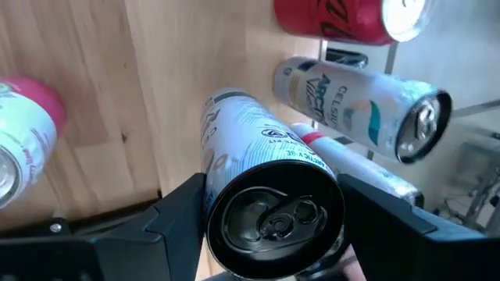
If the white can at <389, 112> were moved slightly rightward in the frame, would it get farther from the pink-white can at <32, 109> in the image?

Yes.

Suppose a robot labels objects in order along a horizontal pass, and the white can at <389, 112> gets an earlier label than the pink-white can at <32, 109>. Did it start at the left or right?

Right.

